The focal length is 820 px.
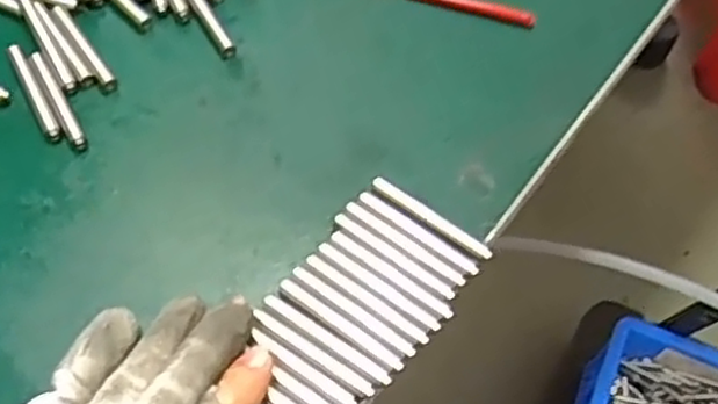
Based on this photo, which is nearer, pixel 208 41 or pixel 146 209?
pixel 146 209

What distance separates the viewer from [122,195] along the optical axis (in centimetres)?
35.5

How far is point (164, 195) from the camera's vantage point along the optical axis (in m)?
0.357

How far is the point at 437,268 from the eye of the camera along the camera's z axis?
13.43 inches

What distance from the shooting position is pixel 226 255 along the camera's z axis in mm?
340

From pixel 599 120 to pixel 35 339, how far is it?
1.259 metres

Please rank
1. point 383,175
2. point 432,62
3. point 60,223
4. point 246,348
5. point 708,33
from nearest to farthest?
point 246,348 → point 60,223 → point 383,175 → point 432,62 → point 708,33

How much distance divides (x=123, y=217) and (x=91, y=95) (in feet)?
0.231

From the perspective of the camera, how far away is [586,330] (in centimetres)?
114.7

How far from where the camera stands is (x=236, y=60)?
404 mm

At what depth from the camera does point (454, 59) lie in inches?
16.76

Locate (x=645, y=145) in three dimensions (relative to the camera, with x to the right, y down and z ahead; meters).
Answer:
(0.467, -0.088, 1.445)

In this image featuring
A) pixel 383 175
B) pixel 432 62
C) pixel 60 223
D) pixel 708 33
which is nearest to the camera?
pixel 60 223

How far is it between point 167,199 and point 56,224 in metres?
0.049

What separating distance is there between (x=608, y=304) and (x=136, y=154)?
35.37 inches

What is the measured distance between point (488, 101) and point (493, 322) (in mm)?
765

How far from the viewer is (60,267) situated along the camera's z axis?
0.329 m

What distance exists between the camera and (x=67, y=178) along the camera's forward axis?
356mm

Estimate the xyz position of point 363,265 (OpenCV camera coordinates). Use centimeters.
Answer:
(0.1, 2.6, 34.1)

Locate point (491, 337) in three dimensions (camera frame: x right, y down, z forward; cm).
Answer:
(17.7, 18.5, 113.1)

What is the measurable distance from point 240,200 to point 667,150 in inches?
48.48

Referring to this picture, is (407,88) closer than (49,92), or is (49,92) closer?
(49,92)

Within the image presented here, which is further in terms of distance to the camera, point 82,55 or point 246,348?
point 82,55
